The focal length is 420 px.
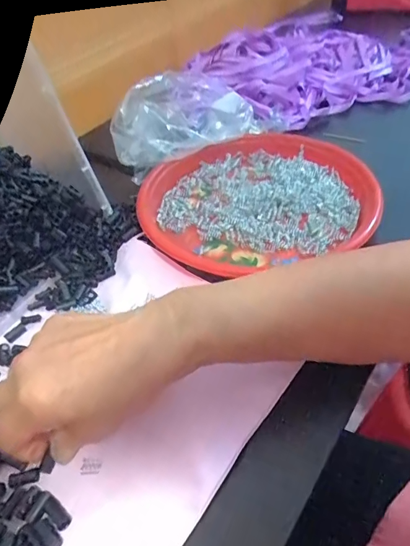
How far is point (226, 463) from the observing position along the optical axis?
0.272 meters

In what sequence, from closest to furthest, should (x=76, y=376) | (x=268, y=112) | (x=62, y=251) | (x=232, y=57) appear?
1. (x=76, y=376)
2. (x=62, y=251)
3. (x=268, y=112)
4. (x=232, y=57)

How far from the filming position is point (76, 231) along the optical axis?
424 mm

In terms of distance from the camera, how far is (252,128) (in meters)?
0.547

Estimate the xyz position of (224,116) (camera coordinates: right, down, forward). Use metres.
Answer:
(0.024, -0.191, 0.512)

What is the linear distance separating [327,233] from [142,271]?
17.9 centimetres

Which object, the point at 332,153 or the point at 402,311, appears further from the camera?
the point at 332,153

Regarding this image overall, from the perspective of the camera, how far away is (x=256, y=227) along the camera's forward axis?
412 millimetres

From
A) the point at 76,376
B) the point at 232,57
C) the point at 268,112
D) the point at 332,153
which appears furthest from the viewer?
the point at 232,57

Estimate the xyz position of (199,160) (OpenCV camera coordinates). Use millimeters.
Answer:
(-6, -138, 513)

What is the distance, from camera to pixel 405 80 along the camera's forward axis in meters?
0.593

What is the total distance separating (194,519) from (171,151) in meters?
0.372

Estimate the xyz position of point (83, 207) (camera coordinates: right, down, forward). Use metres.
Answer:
(-0.125, -0.068, 0.432)

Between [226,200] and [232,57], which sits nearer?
[226,200]

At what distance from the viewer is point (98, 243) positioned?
0.424m

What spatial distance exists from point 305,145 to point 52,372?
38.3cm

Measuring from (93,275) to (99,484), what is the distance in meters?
0.192

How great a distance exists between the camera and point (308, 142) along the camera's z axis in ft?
1.602

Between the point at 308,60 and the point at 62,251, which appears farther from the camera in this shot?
the point at 308,60

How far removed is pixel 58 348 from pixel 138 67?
727 mm

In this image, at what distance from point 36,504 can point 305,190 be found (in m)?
0.359

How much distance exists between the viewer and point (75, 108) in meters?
0.959

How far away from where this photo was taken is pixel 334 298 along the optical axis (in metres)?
0.264
